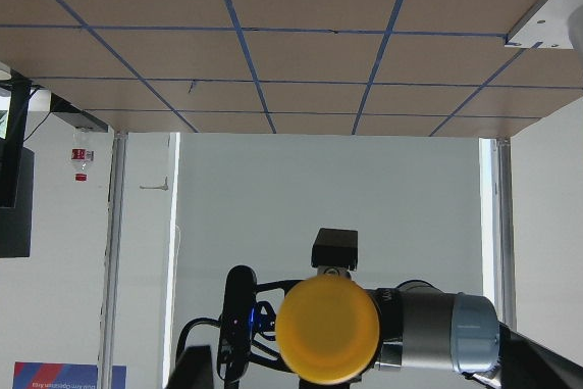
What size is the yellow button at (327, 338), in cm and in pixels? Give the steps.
Physical span ≈ 6.1 cm
Opposite edges: (327, 275), (327, 384)
Apparent span = 384 − 275 = 109 px
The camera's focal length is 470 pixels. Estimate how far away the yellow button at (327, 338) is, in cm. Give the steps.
Depth = focal length × physical span ÷ apparent span = 470 × 6.1 ÷ 109 = 26.3 cm
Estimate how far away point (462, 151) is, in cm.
253.9
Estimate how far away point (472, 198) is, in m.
2.512
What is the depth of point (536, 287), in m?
2.382
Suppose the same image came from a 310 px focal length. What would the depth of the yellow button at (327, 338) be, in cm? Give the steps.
Depth = focal length × physical span ÷ apparent span = 310 × 6.1 ÷ 109 = 17.3 cm
